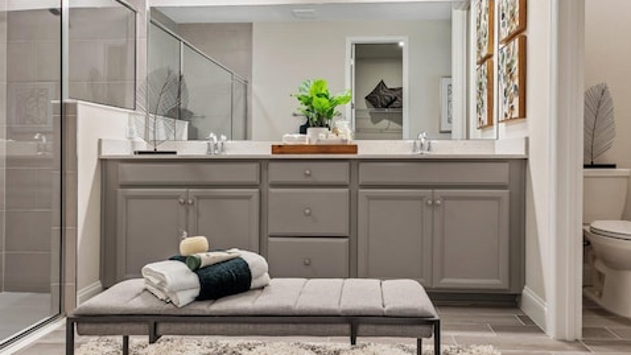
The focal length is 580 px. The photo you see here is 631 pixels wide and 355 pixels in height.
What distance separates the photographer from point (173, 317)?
1.84m

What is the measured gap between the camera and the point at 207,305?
187 cm

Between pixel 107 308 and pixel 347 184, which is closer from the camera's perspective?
pixel 107 308

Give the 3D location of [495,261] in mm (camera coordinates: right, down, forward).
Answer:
(983, 460, 3260)

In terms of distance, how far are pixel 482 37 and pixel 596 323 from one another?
1.80m

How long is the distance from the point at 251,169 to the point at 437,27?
1537mm

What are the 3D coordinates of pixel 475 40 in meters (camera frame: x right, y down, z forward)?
(1.03, -0.88, 3.76)

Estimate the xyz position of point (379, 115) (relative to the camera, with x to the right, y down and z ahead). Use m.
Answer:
(0.41, -0.40, 3.73)

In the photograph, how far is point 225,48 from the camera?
3.76m

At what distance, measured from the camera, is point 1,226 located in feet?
8.49

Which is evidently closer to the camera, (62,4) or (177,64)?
(62,4)

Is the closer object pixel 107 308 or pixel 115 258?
pixel 107 308

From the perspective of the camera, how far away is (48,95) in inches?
114

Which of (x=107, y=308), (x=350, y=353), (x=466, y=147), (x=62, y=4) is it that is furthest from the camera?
(x=466, y=147)

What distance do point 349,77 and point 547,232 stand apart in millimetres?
1534

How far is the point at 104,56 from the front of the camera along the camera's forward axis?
3.45 m

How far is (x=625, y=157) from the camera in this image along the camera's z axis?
396cm

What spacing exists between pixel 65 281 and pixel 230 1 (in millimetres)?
2000

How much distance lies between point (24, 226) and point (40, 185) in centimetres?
22

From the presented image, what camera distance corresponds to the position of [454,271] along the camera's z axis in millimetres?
3270

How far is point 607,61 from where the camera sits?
3.92m

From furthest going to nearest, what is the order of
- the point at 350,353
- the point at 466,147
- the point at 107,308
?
the point at 466,147
the point at 350,353
the point at 107,308

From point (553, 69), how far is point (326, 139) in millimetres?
1351
